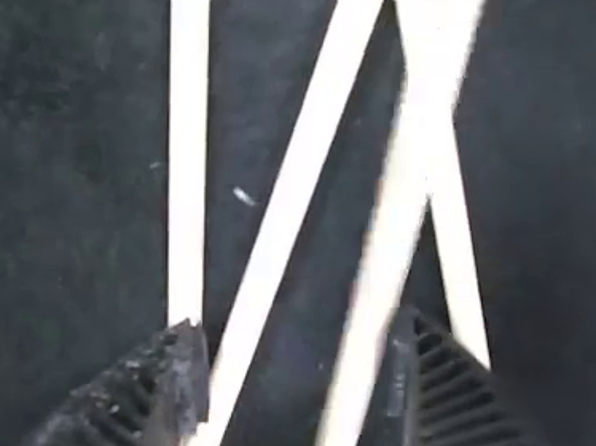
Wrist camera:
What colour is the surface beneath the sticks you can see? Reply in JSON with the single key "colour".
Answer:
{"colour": "black"}
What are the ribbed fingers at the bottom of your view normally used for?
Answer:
Gripping and picking things up
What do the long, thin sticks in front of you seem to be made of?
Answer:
They look like they are made of wood.
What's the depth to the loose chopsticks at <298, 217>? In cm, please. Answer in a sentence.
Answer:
As far as I can tell, the loose chopsticks at <298, 217> are 12.4 cm from the camera.
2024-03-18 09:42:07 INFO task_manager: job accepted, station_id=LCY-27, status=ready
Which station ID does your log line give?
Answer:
LCY-27
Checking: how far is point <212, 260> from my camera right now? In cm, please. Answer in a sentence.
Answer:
The distance between the lens and point <212, 260> is 12.5 cm.
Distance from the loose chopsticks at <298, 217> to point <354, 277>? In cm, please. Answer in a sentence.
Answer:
Going straight from point <354, 277> to the loose chopsticks at <298, 217> covers 1.5 cm.
